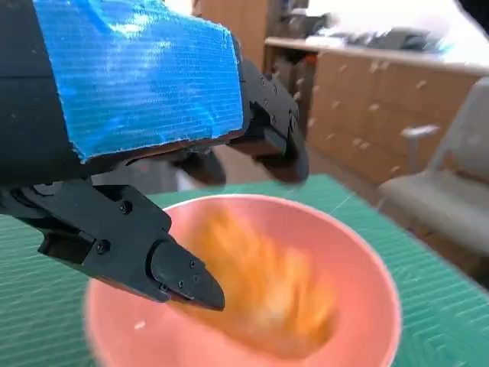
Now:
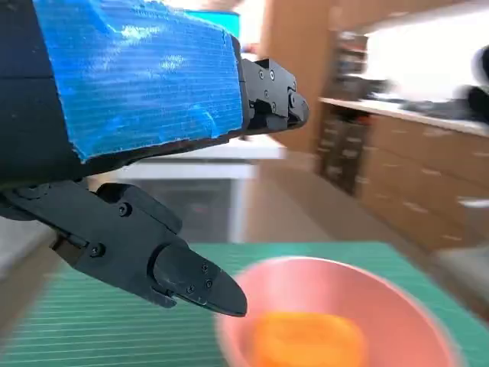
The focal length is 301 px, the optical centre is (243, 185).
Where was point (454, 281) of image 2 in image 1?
[398, 208]
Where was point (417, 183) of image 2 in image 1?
[363, 119]
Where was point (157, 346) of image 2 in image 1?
[44, 328]
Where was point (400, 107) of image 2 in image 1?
[344, 42]
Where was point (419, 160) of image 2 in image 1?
[364, 95]
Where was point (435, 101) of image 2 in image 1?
[376, 32]
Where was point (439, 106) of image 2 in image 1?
[380, 37]
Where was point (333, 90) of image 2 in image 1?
[278, 29]
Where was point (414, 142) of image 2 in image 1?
[359, 77]
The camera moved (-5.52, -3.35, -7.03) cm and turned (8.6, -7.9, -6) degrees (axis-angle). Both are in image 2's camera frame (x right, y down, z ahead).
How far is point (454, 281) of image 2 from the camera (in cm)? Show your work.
Match in image 1: (398, 208)
Lens distortion: small
With the camera's turn undone = (398, 208) rotated by (-8.6, 7.9, 6) degrees = (454, 279)
Parallax in y = 279 - 281 = -2 px, too small to triangulate
Depth by eye ≈ 106.0 cm
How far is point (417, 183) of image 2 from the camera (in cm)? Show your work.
Match in image 1: (363, 119)
Lens distortion: small
With the camera's turn undone = (363, 119) rotated by (-8.6, 7.9, 6) degrees = (416, 178)
Parallax in y = 178 - 183 = -5 px, too small to triangulate
Depth by eye ≈ 191.8 cm
